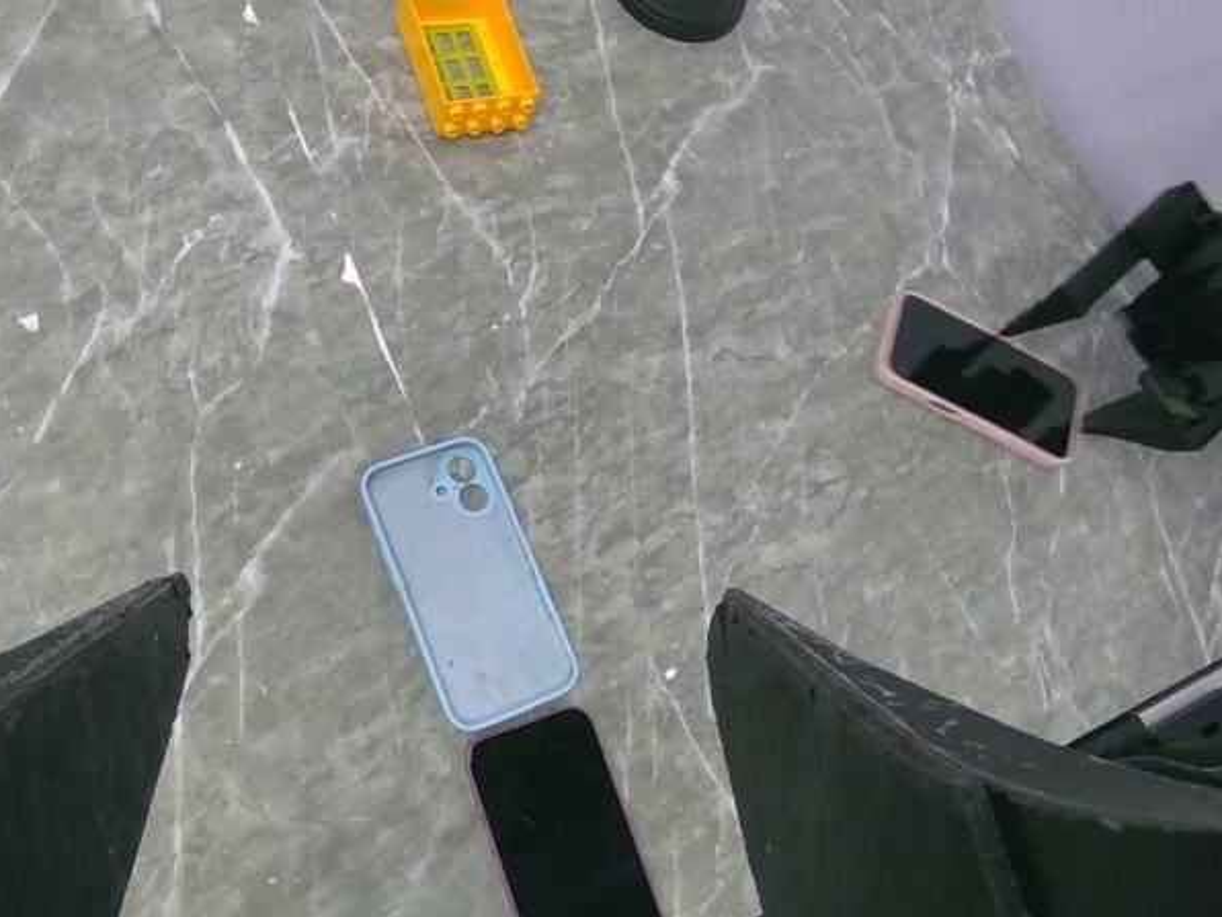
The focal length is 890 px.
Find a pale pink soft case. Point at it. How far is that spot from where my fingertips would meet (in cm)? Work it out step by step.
Where the fingertips would meet: pixel (447, 602), depth ≈ 14.9 cm
Pale pink soft case: pixel (981, 376), depth ≈ 60.2 cm
Forward = object depth - fingertip depth = 60.2 - 14.9 = 45.3 cm
Right of the fingertips ≈ 34.7 cm
Down from the fingertips ≈ -10.1 cm
Straight-line distance = √(forward² + right² + down²) = √(45.3² + 34.7² + (-10.1)²) = 57.9 cm
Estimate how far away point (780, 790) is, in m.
0.113
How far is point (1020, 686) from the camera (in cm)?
54.4
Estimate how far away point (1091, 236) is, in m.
0.680
